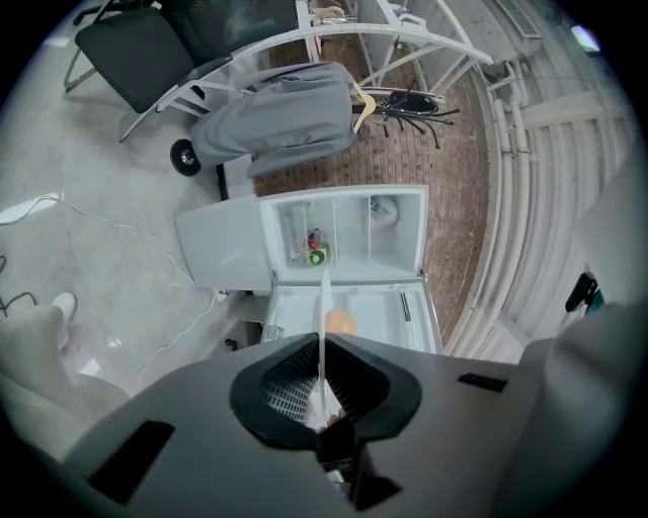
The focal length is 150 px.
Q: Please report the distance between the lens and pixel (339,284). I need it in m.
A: 0.743 m
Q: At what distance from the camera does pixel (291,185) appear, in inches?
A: 46.4 in
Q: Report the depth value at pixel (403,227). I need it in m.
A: 0.830 m
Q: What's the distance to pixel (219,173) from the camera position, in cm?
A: 113.9 cm
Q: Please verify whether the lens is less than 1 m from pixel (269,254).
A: yes
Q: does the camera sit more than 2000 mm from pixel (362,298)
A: no
